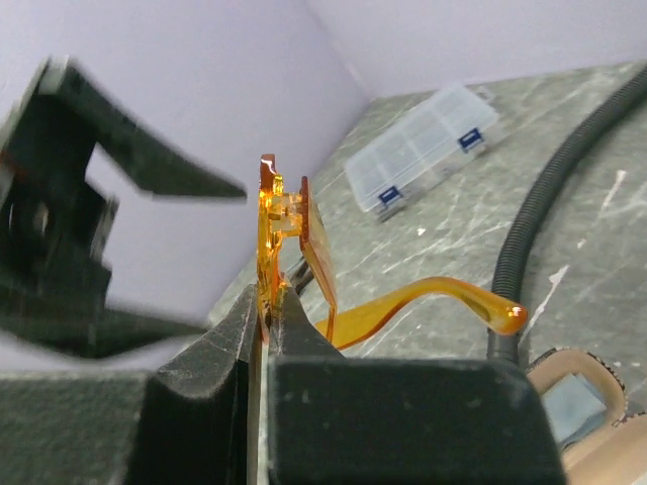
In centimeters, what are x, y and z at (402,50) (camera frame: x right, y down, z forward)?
(12.9, -31.7, 73.1)

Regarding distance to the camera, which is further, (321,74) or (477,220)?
(321,74)

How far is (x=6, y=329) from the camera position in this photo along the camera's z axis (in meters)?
0.177

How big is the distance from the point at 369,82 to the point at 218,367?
0.865 meters

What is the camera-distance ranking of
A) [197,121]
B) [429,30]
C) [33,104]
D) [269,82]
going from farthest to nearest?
[269,82]
[197,121]
[429,30]
[33,104]

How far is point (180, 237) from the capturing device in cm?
73.5

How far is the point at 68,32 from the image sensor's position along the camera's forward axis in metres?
0.594

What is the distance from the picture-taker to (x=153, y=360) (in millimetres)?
699

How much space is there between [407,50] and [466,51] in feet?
0.353

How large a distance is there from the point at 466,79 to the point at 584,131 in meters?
0.283

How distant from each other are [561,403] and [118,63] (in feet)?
2.265

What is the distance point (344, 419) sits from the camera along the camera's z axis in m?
0.031

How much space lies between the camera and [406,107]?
2.543 ft

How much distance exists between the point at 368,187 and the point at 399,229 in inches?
2.98

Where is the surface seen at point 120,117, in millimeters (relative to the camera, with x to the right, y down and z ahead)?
(-112, -69, 233)

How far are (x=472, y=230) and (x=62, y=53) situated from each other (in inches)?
23.80

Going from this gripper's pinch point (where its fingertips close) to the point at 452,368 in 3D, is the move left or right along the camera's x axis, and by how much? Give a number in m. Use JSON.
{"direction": "right", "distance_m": 0.027}

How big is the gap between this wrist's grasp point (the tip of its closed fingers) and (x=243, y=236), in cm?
66.5

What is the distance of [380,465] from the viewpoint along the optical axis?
0.030m

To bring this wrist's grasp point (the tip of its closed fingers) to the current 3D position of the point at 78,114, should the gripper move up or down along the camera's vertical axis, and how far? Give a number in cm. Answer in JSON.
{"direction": "up", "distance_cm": 8.5}

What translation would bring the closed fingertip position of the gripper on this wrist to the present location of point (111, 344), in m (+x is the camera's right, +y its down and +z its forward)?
(-0.098, 0.037, 0.081)

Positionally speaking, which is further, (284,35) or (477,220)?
(284,35)

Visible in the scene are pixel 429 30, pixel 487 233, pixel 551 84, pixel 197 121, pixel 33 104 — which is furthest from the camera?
pixel 197 121

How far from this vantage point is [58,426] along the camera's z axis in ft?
0.097

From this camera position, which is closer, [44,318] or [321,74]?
[44,318]

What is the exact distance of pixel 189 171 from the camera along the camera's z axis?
0.253m

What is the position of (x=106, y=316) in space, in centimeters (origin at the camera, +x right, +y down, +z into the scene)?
(-10.4, 3.6, 20.3)
